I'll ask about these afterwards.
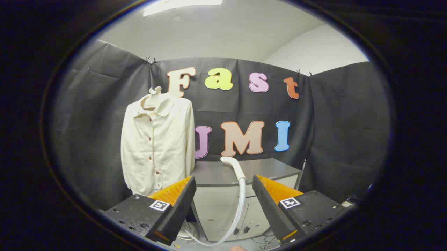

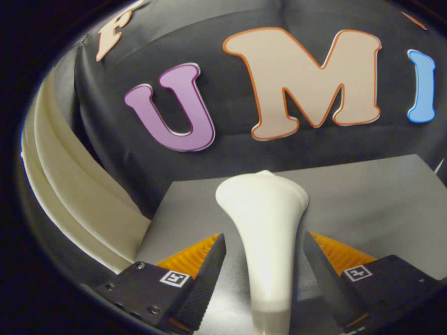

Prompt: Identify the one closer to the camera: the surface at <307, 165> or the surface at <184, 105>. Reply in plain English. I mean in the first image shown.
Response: The surface at <184, 105> is closer to the camera.

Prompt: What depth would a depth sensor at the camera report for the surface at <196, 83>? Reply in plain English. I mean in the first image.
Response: I'd say 83.2 centimetres.

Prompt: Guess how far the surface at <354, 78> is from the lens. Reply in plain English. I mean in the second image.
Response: It's 19.7 centimetres away.

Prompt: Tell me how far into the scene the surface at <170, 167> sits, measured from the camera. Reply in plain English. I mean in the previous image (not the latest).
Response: The surface at <170, 167> sits about 41.6 centimetres away.

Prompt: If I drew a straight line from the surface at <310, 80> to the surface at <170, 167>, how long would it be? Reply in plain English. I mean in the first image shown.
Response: My estimate is 155.1 centimetres.

